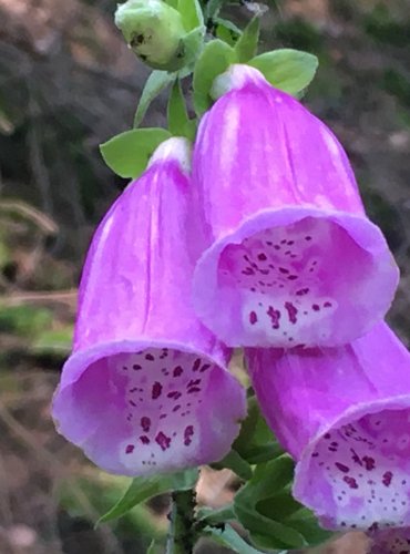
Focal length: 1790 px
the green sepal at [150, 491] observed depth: 26.7 centimeters
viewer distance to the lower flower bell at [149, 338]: 23.5 centimeters
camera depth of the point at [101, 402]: 24.6 centimeters
